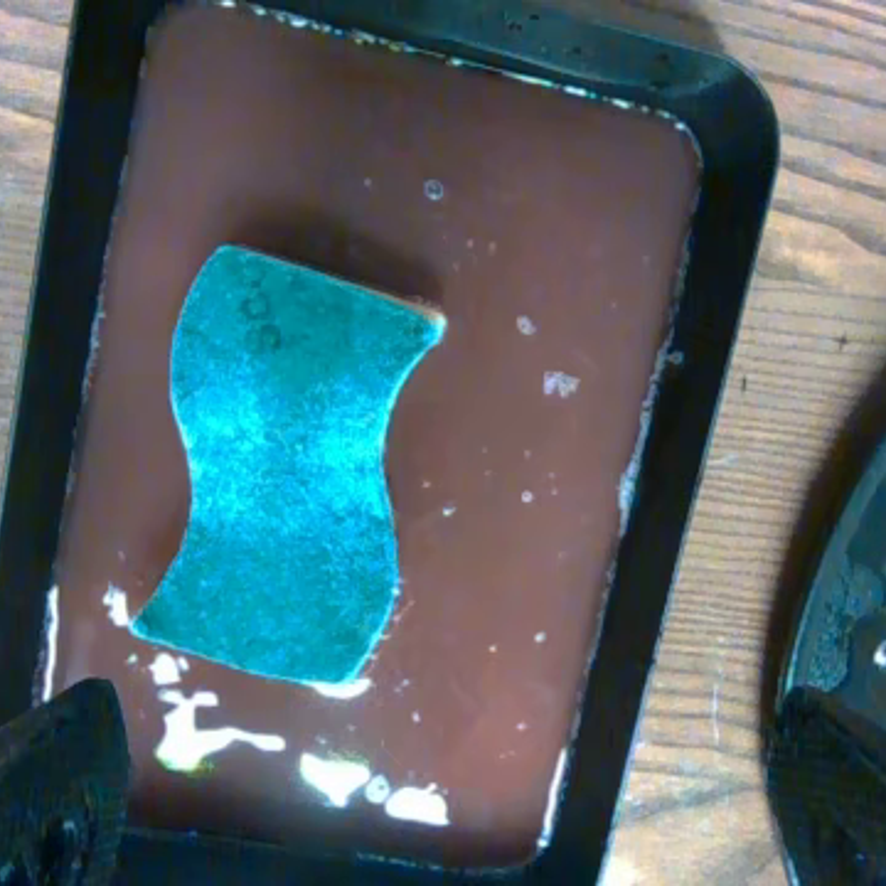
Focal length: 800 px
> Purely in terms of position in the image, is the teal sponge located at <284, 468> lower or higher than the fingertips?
higher
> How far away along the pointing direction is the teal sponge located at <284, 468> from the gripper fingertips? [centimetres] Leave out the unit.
12
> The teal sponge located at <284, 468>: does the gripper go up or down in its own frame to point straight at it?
down
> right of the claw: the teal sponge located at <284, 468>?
no
